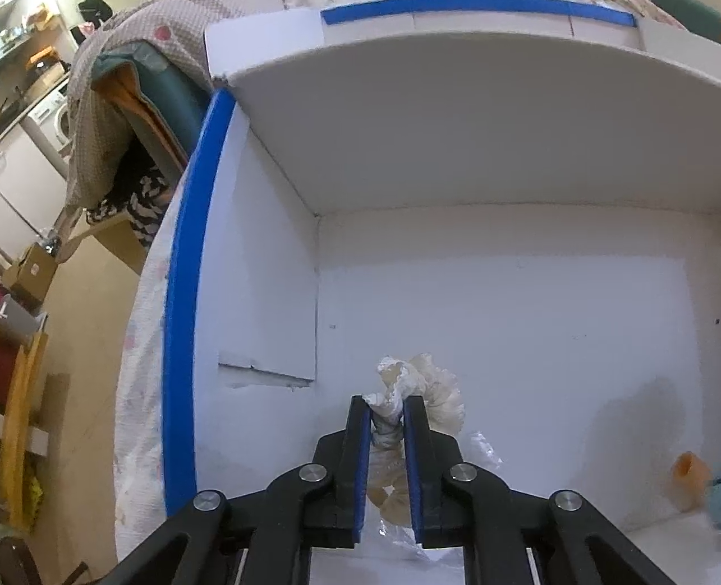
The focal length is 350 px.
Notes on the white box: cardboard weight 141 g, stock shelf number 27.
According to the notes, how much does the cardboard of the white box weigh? 141 g
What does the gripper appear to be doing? It seems to be picking up a crumpled whitish item from inside a box.
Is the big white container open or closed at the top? Open at the top
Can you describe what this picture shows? A black two-fingered gripper reaches into a white box edged with blue tape, where a crumpled whitish item and some clear plastic lie, with a cluttered room visible to the left.
The large white cardboard box at pixel (x=503, y=325) further away than pixel (x=469, y=112)? (yes/no) yes
